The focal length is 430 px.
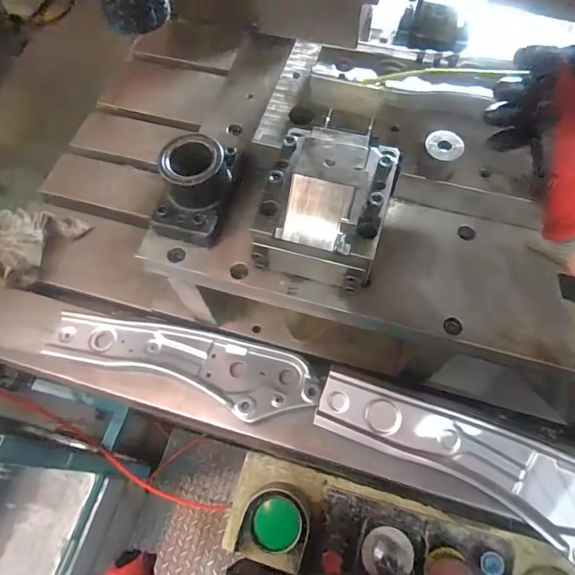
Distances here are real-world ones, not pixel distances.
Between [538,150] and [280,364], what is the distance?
463 millimetres

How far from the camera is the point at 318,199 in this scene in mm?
421

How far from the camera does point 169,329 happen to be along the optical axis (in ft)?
2.289

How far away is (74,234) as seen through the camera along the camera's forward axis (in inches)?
30.50

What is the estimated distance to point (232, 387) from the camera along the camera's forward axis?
656 mm

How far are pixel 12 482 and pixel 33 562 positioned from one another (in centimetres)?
17.5

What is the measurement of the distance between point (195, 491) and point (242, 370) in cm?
82.8

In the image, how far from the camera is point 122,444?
1.409 m

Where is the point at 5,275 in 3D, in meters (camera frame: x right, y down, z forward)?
(-0.463, -0.021, 0.716)

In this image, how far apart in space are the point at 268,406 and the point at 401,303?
268mm

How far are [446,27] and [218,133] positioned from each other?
0.331m

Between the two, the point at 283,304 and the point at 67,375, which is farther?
the point at 67,375

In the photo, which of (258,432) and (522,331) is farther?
(258,432)

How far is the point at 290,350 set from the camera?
0.663m

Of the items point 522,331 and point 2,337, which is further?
point 2,337

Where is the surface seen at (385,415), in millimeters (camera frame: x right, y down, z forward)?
(126, 163, 551)

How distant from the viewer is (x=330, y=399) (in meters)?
0.572

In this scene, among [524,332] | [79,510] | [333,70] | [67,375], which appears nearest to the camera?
[524,332]

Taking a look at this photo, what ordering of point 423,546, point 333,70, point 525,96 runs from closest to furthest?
point 525,96
point 333,70
point 423,546

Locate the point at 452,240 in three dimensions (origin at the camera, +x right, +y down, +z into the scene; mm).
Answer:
(193, -55, 498)

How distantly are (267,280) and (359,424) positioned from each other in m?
0.231

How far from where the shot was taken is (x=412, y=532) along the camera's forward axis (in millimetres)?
589

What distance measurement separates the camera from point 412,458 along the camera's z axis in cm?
54.1
